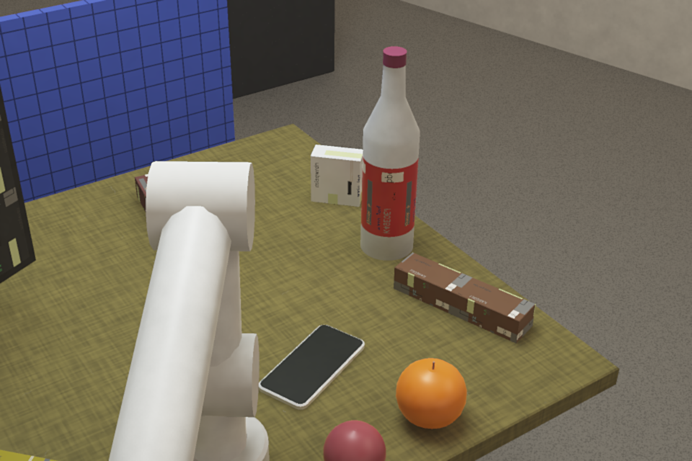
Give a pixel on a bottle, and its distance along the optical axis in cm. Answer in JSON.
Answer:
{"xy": [390, 166], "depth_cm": 129.3}

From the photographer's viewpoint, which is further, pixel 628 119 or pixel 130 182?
pixel 628 119

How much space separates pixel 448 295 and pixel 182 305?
0.531 meters

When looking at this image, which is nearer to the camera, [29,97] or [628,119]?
[29,97]

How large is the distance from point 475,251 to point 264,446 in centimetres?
152.1

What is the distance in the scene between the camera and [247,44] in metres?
3.118

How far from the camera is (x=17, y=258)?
1216 millimetres

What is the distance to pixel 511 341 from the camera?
1.234 metres

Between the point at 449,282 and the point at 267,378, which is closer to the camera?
the point at 267,378

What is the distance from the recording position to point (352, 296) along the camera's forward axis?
51.53 inches

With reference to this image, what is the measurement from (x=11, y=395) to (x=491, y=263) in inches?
59.40

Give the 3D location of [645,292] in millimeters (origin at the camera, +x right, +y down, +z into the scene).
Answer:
(721, 150, 2350)

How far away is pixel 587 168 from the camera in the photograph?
284.0 centimetres

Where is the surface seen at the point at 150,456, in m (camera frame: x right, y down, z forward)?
(-0.145, 0.168, 0.724)

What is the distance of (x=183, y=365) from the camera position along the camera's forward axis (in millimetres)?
777

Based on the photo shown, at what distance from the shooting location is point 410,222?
1.360m

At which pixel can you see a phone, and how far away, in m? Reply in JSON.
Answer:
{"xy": [311, 366], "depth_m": 1.179}

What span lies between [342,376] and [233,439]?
0.687 ft

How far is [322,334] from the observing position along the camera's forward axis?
1.230 m
